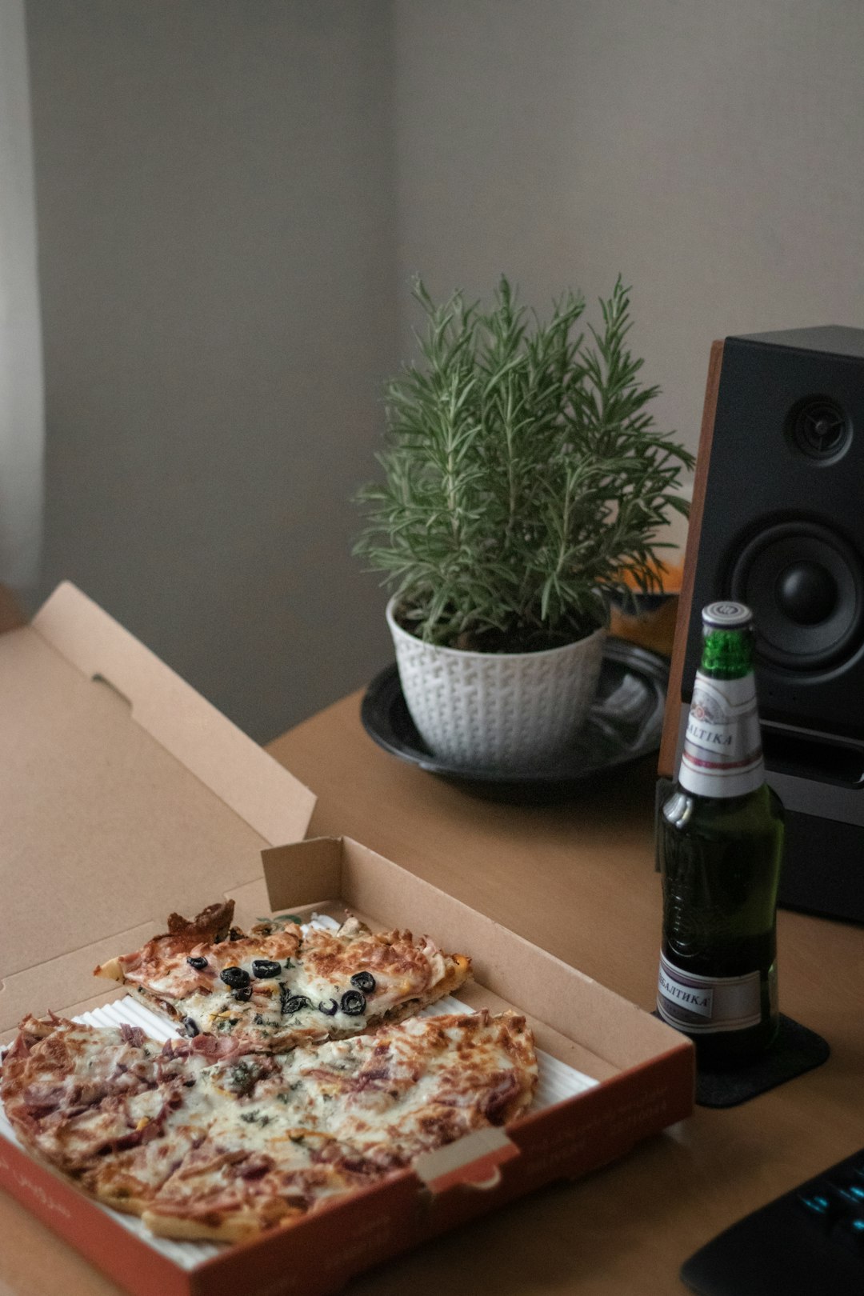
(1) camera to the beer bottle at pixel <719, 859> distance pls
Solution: Around 1.029 m.
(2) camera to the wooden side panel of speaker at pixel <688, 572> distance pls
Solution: Around 1.212 m.
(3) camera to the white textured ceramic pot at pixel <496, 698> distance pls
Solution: Around 1.284 m.
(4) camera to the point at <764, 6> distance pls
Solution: Around 1.609 m.
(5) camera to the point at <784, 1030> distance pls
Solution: Around 1.090 m.
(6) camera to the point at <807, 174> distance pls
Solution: Around 1.620 m.
